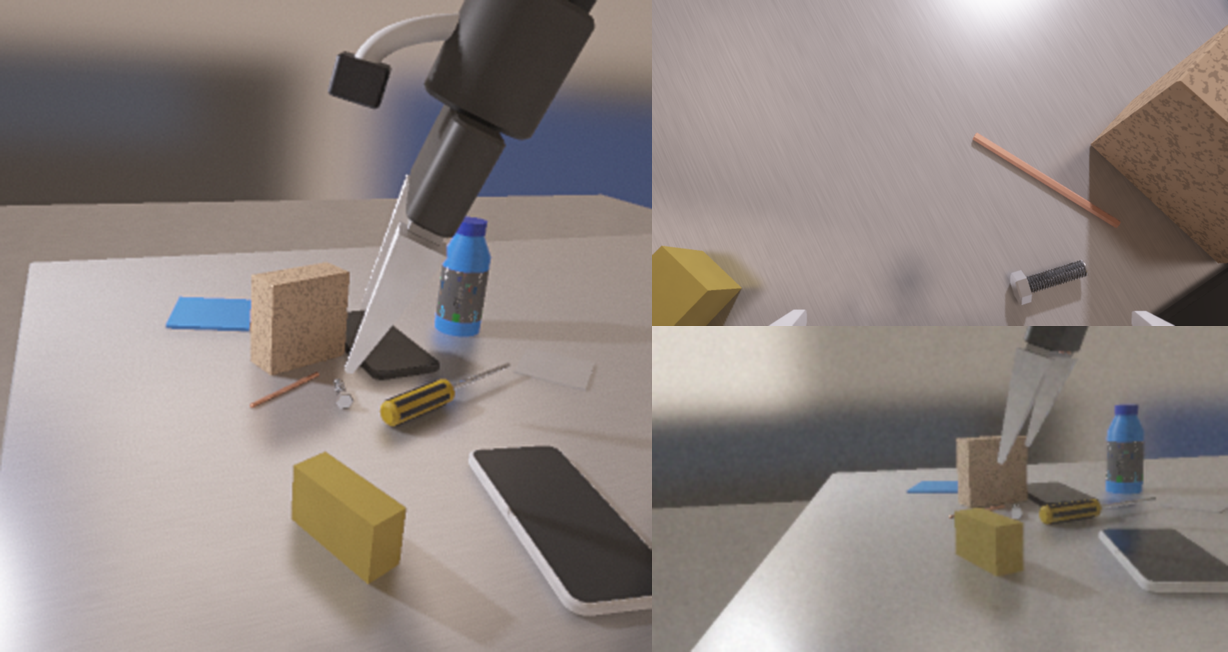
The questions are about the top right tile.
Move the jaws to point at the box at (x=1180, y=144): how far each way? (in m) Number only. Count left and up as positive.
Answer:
[-0.083, 0.048]
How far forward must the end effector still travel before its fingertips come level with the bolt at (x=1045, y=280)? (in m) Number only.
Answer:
0.066
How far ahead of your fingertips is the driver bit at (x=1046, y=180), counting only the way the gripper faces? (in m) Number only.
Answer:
0.089
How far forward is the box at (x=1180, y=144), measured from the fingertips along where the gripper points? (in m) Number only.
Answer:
0.045
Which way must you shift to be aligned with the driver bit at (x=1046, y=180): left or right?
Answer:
right
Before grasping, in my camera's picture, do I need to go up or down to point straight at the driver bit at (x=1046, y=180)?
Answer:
up
